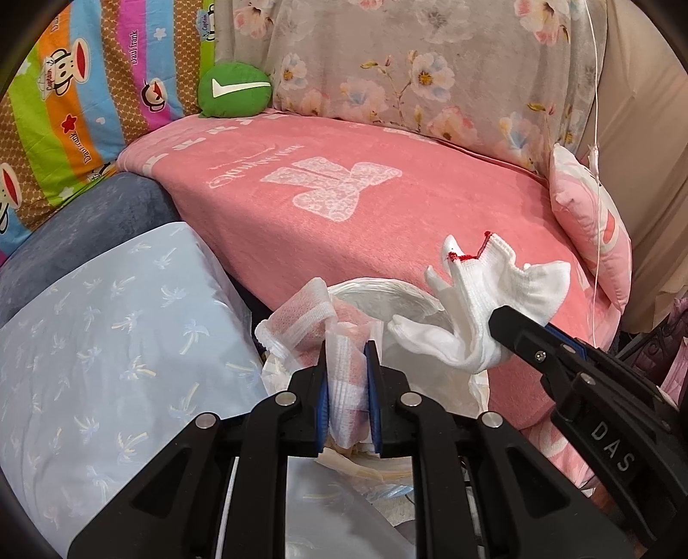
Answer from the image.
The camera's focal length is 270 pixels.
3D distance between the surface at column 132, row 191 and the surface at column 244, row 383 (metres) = 0.713
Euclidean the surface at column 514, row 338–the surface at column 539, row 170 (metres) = 0.877
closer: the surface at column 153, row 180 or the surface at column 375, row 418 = surface at column 375, row 418
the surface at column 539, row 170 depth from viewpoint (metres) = 0.658
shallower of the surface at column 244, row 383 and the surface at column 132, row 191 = surface at column 244, row 383
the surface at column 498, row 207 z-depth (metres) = 0.493
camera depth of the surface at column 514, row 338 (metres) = 0.104
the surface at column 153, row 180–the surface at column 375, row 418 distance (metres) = 0.851
